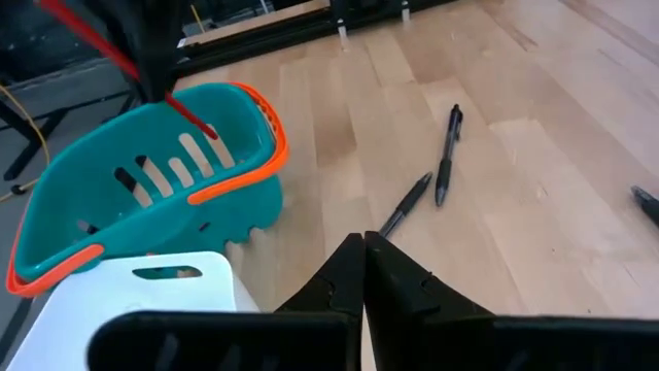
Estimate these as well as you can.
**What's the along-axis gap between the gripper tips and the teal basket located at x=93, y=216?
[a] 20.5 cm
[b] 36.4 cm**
[a] 20.5 cm

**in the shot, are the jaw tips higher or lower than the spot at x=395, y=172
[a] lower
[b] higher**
[a] lower

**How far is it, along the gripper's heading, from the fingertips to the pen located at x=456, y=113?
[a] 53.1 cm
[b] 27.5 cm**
[b] 27.5 cm

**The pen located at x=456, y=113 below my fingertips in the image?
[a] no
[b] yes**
[a] no

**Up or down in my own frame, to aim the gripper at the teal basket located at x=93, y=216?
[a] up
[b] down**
[b] down

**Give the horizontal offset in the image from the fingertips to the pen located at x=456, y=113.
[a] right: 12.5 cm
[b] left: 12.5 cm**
[a] right: 12.5 cm

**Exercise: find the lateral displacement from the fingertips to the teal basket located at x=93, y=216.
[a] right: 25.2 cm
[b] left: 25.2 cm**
[b] left: 25.2 cm

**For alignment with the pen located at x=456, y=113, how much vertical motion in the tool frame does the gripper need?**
up: 0.8 cm

